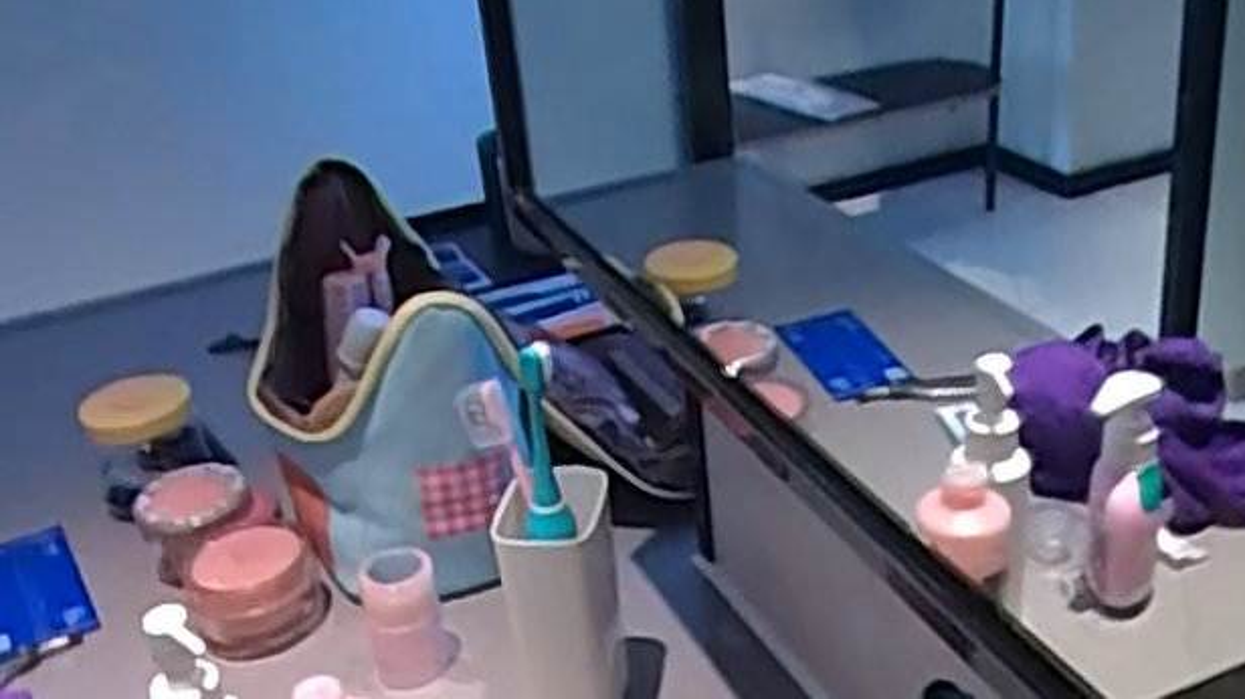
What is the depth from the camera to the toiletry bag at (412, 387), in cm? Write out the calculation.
Edge pixels: (387, 203), (342, 594)
Physical size across the line of sight ≈ 24.8 cm
Size in the image = √((387 - 342)² + (594 - 203)²) = 394 px
Focal length ≈ 1340 px
Depth = focal length × physical size / size in the image = 1340 × 24.8 / 394 = 84.3 cm
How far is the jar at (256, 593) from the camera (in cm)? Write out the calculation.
Edge pixels: (184, 594), (328, 594)
Physical size across the line of sight ≈ 8.3 cm
Size in the image = 328 - 184 = 144 px
Depth = focal length × physical size / size in the image = 1340 × 8.3 / 144 = 77.2 cm
